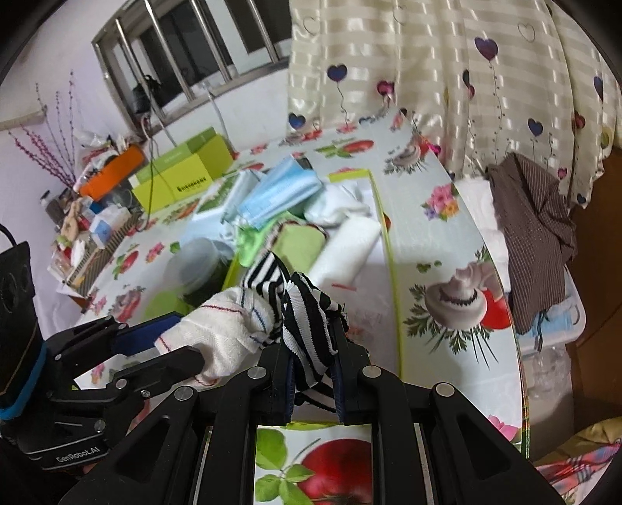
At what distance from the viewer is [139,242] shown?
46.1cm

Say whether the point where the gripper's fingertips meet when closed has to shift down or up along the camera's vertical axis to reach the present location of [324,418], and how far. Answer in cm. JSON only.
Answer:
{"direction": "down", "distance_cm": 7.1}

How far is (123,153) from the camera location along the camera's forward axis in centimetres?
54.4

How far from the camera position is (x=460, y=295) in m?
0.174

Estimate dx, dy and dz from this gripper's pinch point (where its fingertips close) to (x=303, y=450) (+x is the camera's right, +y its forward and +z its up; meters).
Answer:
(-0.006, 0.004, -0.097)

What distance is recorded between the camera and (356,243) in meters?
0.219

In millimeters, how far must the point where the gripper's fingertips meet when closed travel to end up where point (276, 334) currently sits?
28

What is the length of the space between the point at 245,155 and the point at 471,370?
0.667 m

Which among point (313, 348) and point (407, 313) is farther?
point (407, 313)

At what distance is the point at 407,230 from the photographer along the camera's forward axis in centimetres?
24.4

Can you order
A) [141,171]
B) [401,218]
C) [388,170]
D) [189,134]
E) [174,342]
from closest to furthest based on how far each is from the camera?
[174,342], [401,218], [388,170], [141,171], [189,134]

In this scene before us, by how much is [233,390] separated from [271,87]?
2.077 feet

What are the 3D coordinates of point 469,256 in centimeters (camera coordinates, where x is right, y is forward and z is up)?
(14.7, 18.6, 0.7)

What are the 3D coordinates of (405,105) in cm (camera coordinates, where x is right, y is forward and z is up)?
(22.0, 43.4, 36.9)

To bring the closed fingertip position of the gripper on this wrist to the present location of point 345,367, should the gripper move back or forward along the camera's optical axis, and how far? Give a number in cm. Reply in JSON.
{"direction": "back", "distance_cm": 4.7}

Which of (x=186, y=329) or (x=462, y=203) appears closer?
(x=186, y=329)

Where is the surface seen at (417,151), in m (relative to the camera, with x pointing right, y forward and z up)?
(0.160, 0.304, 0.169)

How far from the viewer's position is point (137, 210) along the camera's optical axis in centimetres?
57.9

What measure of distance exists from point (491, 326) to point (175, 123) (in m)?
0.850

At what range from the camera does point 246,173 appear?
317 mm

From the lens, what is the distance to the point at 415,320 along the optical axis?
0.178 metres

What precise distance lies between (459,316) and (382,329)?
0.067m

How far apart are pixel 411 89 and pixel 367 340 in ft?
1.769

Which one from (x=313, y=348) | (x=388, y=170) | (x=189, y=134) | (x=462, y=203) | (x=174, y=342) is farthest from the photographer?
(x=189, y=134)

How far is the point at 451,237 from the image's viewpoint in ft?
0.690

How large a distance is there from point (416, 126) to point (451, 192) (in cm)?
37.9

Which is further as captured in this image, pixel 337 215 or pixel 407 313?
pixel 337 215
